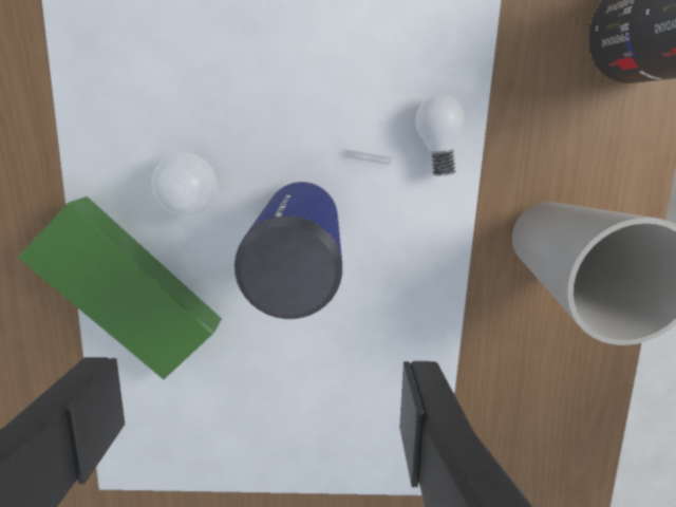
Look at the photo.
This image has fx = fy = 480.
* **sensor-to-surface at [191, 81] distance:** 33.3 cm
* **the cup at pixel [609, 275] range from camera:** 32.2 cm
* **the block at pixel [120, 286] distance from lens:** 34.2 cm
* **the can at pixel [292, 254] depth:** 22.8 cm
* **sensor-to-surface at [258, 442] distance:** 41.3 cm
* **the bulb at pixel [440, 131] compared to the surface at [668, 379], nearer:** The bulb at pixel [440, 131]
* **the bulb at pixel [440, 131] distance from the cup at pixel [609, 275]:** 14.9 cm
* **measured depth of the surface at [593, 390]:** 40.6 cm
